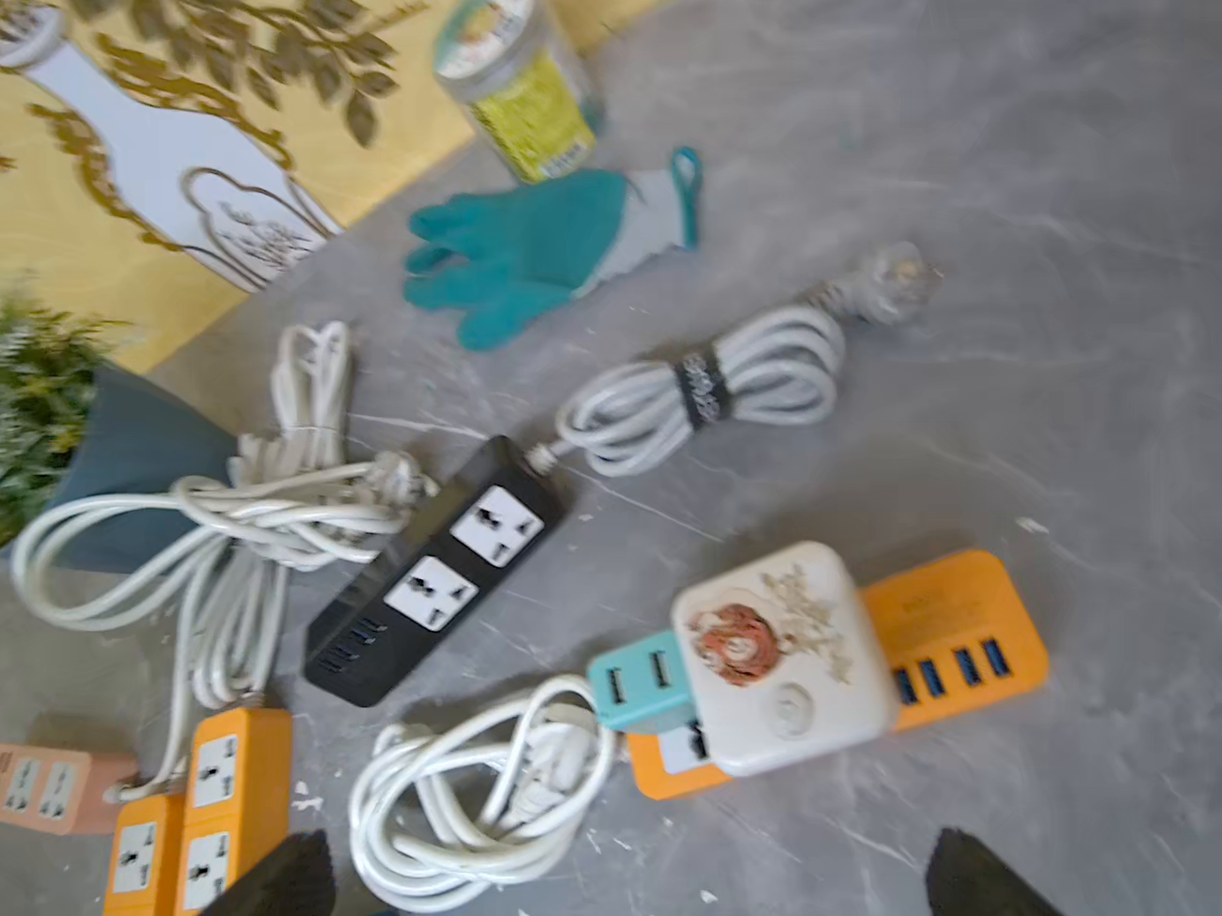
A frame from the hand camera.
<question>Suppose the teal charger plug at (x=638, y=686) and the orange socket strip switched positions. On which side of the teal charger plug at (x=638, y=686) would the orange socket strip then be, left or right?
[A] left [B] right</question>
<answer>A</answer>
<question>Which way would you flick the teal charger plug at (x=638, y=686), left or right from the camera's view, to widen its gap to the orange socket strip?
[A] left [B] right</question>
<answer>A</answer>
